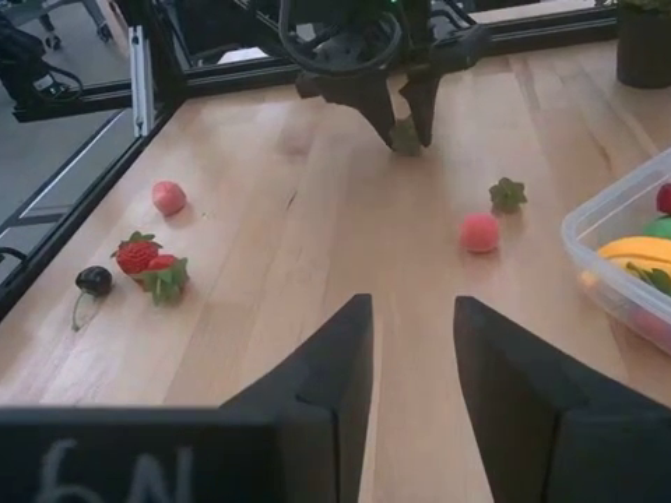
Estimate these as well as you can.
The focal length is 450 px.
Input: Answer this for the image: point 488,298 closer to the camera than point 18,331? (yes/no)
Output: Yes
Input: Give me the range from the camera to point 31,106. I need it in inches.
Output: 30.4
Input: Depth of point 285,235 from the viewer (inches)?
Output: 15.8
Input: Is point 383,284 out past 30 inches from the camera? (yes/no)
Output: No
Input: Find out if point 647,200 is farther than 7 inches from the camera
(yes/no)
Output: Yes
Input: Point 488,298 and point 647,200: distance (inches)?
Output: 5.0
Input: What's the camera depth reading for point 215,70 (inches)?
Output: 28.0
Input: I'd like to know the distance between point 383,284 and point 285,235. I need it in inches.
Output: 4.4
